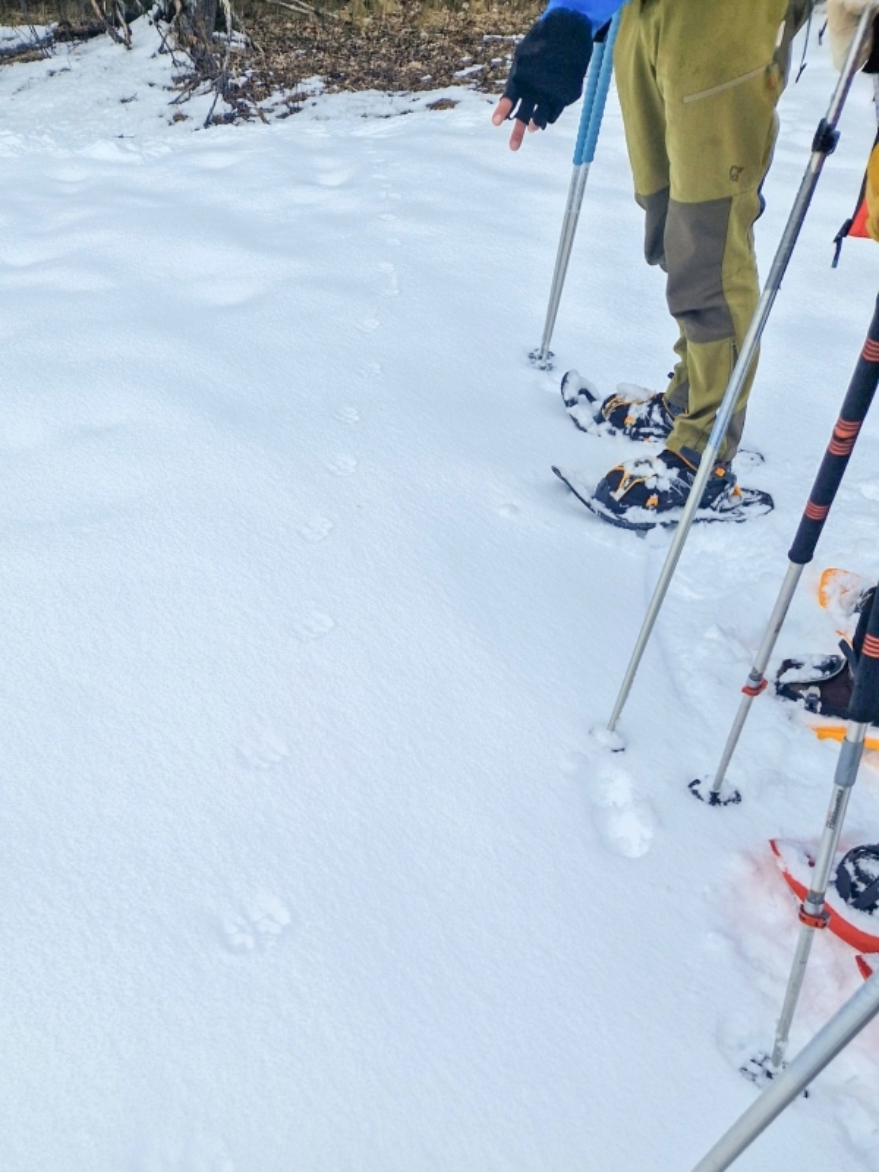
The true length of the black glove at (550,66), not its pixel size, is 0.7 feet.
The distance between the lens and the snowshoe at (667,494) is 8.9 feet.
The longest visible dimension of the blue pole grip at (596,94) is 1.2 feet.
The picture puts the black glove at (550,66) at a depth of 7.8 feet.
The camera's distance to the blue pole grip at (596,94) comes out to 9.7 feet.
